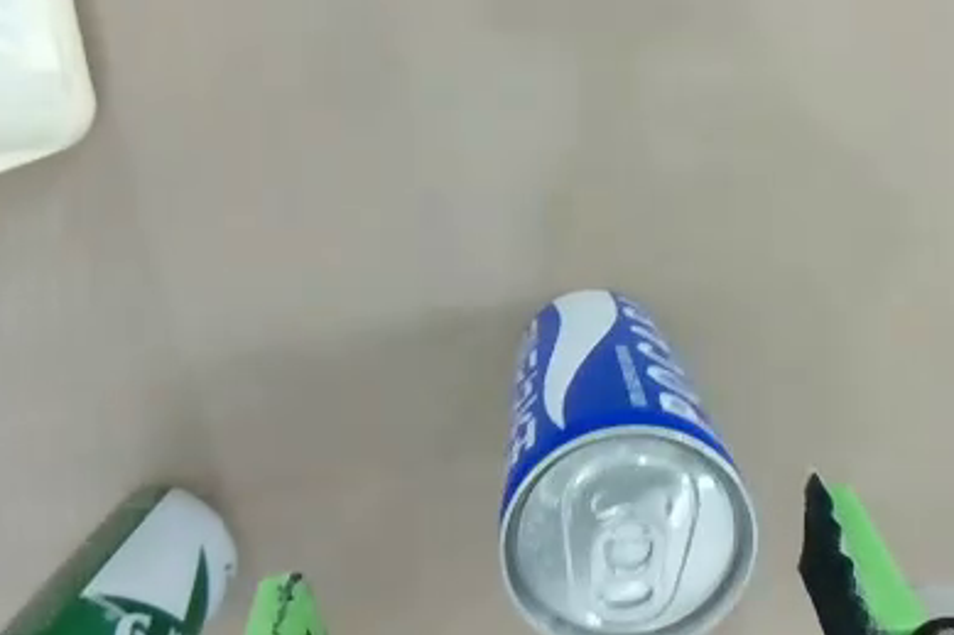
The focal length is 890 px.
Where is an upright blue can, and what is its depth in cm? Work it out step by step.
Location: (619, 457)
Opposite edges: (506, 474), (739, 474)
Apparent size = 739 − 506 = 233 px
Physical size ≈ 4.7 cm
Depth = focal length × physical size ÷ apparent size = 890 × 4.7 ÷ 233 = 18.0 cm
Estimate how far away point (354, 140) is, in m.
0.284
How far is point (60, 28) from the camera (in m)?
0.267
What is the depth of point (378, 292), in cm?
29.6
